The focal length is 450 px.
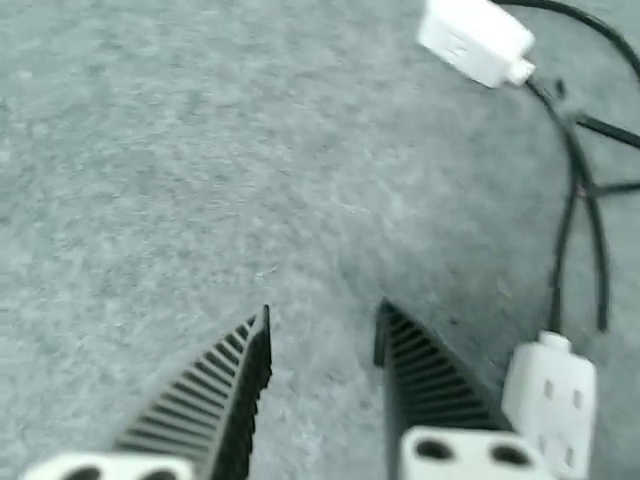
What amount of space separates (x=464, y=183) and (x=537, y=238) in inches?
1.60

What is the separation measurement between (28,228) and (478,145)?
20.1 centimetres

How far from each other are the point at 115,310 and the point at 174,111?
9.1 centimetres

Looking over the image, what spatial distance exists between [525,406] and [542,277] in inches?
2.28

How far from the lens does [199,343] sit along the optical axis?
19.0 cm

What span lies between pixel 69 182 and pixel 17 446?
11.2cm

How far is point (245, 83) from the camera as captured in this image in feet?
0.684

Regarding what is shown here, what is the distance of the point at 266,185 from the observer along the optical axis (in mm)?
199

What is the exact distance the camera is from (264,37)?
0.212m

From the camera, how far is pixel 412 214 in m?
0.201

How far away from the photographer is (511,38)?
0.624 feet

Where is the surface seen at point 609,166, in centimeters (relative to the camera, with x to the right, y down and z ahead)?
(13.3, -3.1, 20.2)

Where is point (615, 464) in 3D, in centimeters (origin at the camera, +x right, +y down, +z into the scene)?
(13.1, 9.8, 19.3)

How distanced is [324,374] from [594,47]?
7.31 inches

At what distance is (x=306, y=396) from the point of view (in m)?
0.187

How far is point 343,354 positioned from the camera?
0.190m

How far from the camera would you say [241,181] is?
200mm

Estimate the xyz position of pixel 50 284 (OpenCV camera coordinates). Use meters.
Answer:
(-0.109, 0.020, 0.192)
